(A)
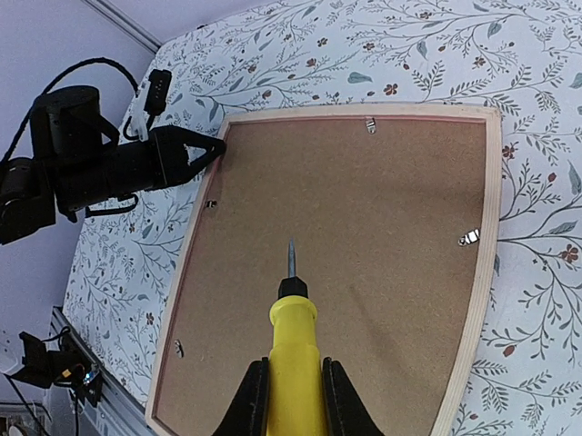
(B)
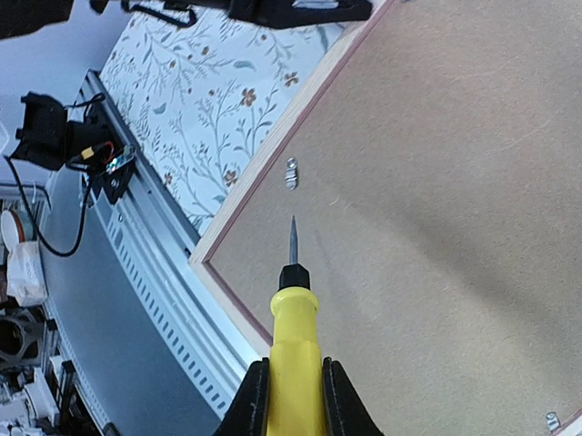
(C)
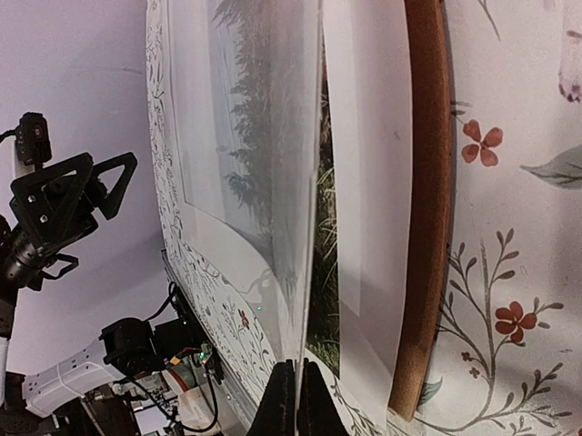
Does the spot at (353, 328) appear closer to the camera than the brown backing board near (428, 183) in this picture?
Nope.
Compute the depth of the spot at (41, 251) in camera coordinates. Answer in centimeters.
Approximately 19.8 centimeters.
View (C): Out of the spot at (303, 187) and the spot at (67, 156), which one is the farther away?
The spot at (67, 156).
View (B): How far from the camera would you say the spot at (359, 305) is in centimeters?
Approximately 20.5 centimeters.
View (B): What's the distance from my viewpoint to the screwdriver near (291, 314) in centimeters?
Approximately 10.5 centimeters.
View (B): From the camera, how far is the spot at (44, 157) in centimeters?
Approximately 29.5 centimeters.
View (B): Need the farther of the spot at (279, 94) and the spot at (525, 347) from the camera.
The spot at (279, 94).
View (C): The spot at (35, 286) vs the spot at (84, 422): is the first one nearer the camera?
Yep.
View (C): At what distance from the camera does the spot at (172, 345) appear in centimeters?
Approximately 42.8 centimeters.
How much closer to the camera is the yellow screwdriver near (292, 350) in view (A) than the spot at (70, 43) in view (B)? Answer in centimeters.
30.8 centimeters.
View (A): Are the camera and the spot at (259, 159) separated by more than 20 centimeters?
Yep.
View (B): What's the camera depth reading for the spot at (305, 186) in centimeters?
Approximately 22.7 centimeters.
